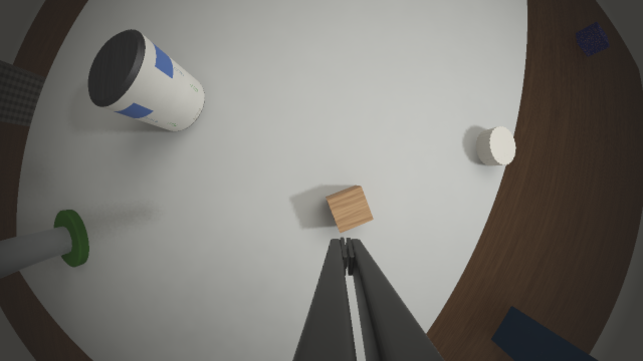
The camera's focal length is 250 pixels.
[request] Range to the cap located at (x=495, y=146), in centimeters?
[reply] 22 centimeters.
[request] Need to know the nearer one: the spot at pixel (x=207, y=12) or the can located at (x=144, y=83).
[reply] The can located at (x=144, y=83).
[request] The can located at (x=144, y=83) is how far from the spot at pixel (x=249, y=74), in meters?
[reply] 0.13 meters.
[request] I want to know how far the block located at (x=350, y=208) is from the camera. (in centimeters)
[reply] 22 centimeters.
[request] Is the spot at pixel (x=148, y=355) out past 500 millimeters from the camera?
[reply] No.
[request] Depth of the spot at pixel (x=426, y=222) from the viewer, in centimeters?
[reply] 25 centimeters.
